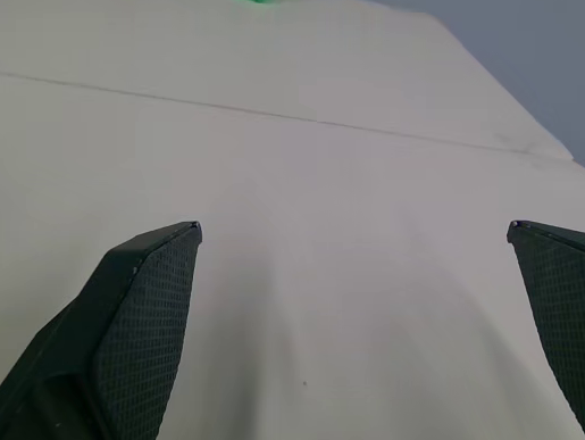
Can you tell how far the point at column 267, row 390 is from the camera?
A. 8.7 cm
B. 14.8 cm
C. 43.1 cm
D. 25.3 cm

B. 14.8 cm

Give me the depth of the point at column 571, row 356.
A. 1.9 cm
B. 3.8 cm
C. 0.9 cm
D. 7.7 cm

D. 7.7 cm

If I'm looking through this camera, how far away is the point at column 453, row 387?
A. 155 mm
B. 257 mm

A. 155 mm

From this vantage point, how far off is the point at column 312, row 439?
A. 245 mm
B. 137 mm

B. 137 mm

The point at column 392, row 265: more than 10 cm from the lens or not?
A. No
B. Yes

B. Yes

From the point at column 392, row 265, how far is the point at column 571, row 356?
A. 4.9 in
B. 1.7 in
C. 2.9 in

A. 4.9 in

